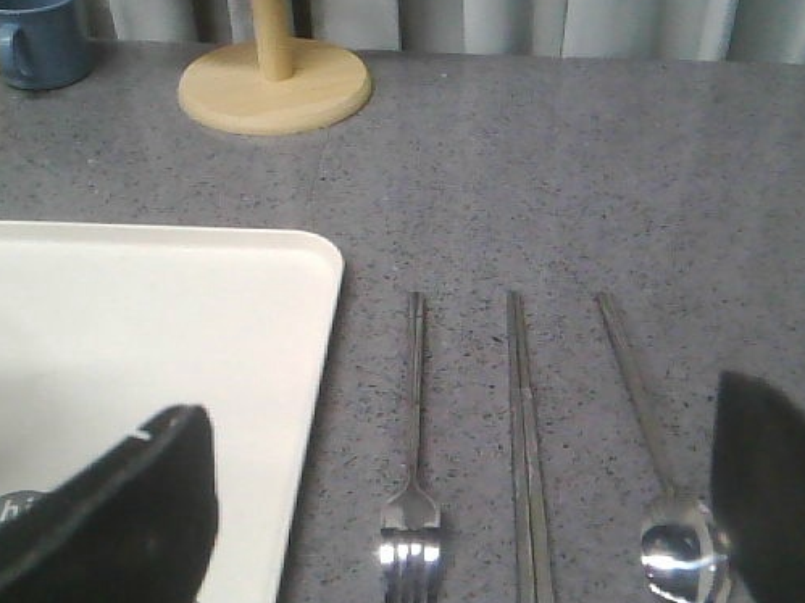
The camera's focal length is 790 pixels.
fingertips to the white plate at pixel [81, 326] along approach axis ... 27.5 cm
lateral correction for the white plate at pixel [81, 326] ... Left
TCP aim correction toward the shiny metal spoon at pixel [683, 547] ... Right 8.9 cm and down 16.2 cm
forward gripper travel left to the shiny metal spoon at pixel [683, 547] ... 16.6 cm
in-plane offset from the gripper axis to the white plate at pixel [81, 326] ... Left 19.9 cm and down 11.8 cm
